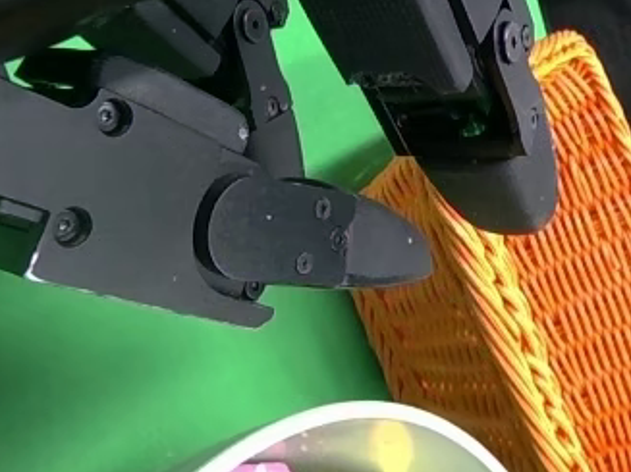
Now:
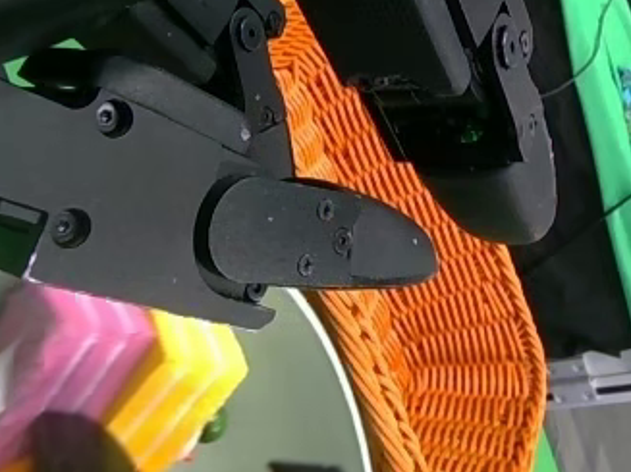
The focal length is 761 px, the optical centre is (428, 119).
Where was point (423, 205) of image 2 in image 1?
[613, 303]
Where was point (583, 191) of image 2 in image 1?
out of view
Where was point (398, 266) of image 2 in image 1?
on the gripper
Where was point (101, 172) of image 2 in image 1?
on the gripper
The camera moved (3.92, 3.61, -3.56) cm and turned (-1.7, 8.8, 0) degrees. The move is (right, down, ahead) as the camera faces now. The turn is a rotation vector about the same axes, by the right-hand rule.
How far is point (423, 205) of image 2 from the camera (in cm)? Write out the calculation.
In image 1: (613, 303)
Lens distortion: small
Without the rotation = (613, 303) rotated by (1.7, -8.8, 0) degrees = (492, 275)
Shift in y = 275 - 205 = 70 px
Pixels from centre = 275 - 119 = 156 px
Depth = (focal length * move down - pixels from centre * move ahead) / shift = (761 * 3.61 - 156 * (-3.56)) / 70 = (2747.21 - (-555.36)) / 70 = 3302.57 / 70 = 47.2 cm
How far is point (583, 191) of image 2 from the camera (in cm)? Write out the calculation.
In image 1: out of view, so can't triangulate
Estimated depth: about 93.6 cm
